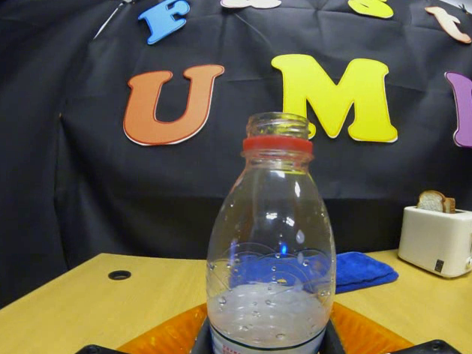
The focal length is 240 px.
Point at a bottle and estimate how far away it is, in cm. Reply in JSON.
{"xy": [272, 256], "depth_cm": 8.6}
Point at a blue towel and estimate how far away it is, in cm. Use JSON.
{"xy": [362, 271], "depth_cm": 42.3}
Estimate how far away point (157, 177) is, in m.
0.537
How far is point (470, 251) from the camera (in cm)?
37.0
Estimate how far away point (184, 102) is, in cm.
55.3
